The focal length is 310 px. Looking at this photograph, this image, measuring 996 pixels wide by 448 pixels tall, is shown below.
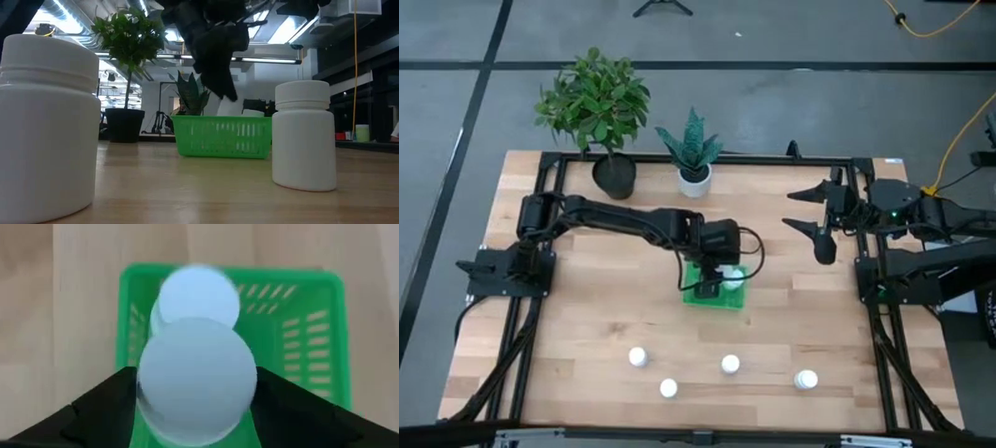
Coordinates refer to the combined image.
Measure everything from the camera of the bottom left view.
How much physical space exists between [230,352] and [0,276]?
182mm

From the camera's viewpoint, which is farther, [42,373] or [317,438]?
[42,373]

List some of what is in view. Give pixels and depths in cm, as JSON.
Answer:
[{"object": "pill bottle", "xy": [197, 390], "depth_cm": 8.8}]

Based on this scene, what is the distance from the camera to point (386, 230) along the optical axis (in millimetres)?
229

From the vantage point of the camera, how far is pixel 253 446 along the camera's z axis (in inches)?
7.73

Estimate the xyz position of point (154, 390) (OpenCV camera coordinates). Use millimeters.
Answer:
(-13, 16, 86)

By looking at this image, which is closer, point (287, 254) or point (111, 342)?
point (111, 342)

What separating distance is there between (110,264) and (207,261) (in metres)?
0.067

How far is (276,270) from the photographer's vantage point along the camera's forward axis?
0.161 meters

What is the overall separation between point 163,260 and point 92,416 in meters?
0.156

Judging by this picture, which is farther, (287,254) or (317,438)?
(287,254)

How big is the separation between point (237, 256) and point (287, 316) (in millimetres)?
54

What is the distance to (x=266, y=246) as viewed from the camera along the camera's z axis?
217mm

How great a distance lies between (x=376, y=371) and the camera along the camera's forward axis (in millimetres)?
214

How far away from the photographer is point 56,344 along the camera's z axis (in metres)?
0.191

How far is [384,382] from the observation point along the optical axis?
0.214 meters

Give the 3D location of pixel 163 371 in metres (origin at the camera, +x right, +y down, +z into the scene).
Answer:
(-0.011, 0.010, 0.087)

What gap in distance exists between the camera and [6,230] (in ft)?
0.644
